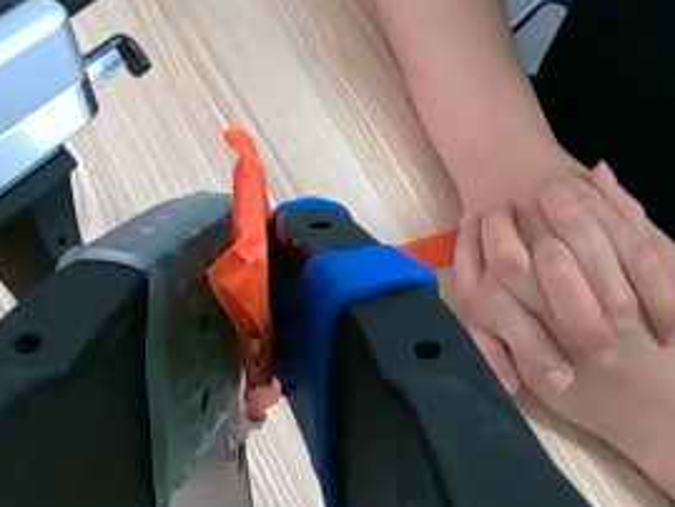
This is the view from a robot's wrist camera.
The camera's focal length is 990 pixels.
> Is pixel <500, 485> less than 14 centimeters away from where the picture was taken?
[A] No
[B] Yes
[B] Yes
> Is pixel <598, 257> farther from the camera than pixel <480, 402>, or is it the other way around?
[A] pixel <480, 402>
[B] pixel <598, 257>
[B] pixel <598, 257>
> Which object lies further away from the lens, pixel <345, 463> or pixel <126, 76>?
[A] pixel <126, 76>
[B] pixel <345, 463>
[A] pixel <126, 76>
